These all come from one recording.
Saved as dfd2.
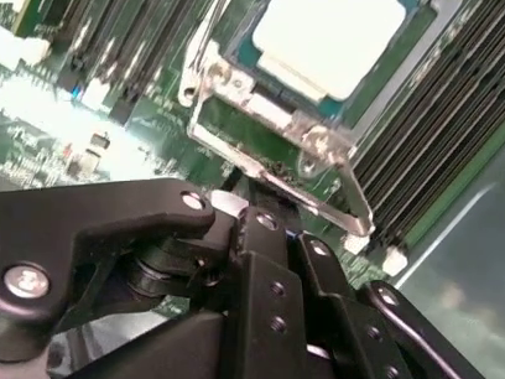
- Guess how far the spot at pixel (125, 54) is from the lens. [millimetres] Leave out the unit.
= 178
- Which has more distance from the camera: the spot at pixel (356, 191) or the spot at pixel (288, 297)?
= spot at pixel (356, 191)
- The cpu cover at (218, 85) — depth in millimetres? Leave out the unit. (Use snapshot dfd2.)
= 183
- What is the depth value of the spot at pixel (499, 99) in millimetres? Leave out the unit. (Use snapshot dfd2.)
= 198
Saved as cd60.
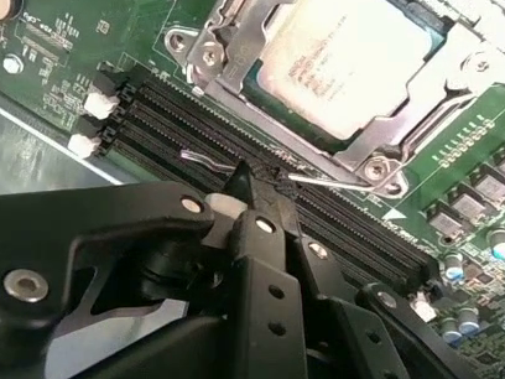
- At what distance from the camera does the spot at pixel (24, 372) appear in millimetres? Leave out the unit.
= 66
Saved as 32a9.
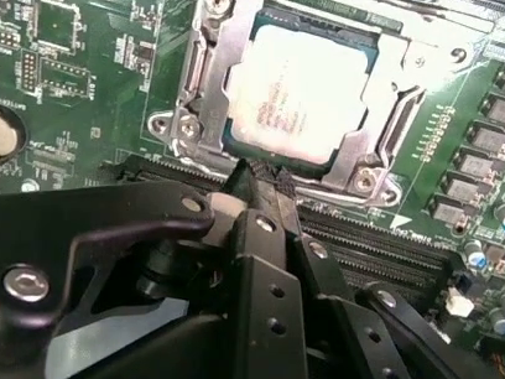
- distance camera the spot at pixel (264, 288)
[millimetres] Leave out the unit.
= 90
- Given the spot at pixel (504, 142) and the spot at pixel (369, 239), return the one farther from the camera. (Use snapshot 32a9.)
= spot at pixel (369, 239)
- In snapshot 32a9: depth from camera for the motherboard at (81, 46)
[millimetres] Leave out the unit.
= 183
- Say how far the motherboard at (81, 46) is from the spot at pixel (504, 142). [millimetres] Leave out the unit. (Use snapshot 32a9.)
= 156
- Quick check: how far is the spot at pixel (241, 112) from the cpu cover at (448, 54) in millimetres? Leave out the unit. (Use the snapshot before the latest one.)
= 69
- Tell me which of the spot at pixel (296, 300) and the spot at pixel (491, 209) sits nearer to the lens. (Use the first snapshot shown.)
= spot at pixel (296, 300)
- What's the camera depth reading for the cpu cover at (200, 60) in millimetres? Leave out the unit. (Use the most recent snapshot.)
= 173
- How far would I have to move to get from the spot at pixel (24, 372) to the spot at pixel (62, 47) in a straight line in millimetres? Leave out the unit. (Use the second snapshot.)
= 144
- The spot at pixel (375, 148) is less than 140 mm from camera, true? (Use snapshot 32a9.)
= no
